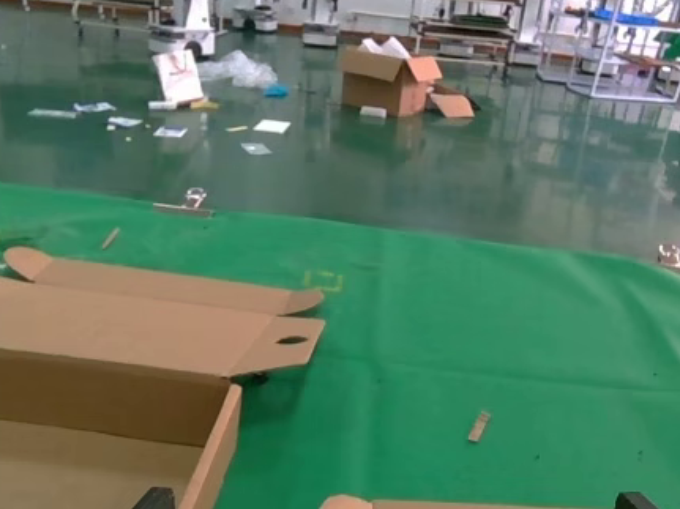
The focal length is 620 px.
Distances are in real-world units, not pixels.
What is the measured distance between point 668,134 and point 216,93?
3.170 meters

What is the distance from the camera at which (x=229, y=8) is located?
611.5 cm

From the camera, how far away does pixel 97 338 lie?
440mm

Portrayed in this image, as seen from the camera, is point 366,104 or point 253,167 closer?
point 253,167

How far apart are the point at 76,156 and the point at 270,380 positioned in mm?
2919

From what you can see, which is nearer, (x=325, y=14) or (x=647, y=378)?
(x=647, y=378)

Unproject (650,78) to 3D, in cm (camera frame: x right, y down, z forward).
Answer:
(260.0, -147.8, 503.5)

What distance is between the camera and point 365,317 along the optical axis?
1.876ft

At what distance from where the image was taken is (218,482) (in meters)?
0.366

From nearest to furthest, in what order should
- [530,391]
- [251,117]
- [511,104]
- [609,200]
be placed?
1. [530,391]
2. [609,200]
3. [251,117]
4. [511,104]

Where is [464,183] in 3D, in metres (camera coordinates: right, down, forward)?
(0.644, -0.366, 3.169)

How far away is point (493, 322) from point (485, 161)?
10.101 ft

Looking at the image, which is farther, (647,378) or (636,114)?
(636,114)

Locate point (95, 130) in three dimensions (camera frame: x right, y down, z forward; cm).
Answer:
(-134.8, -68.9, 342.9)

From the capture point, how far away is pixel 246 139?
352.8 centimetres

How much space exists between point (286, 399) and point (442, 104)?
4.069 meters

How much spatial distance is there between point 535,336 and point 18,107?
12.462ft

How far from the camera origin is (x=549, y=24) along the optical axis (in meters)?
5.244

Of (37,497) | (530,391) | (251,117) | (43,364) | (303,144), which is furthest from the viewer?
(251,117)

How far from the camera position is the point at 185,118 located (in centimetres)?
372.6

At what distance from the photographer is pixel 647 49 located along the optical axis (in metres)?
4.912

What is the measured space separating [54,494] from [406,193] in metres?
2.719

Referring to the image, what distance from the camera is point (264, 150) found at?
3351 mm
